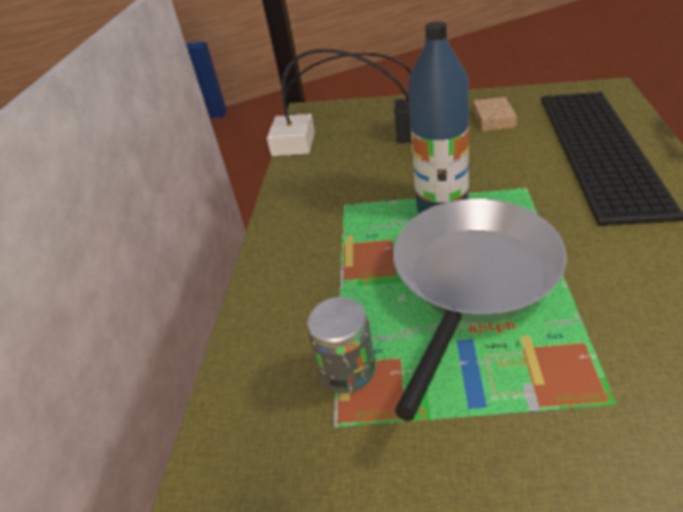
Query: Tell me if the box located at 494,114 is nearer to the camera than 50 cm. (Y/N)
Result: N
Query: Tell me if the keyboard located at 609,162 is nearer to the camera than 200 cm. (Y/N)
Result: Y
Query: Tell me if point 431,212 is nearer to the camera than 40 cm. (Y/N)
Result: N
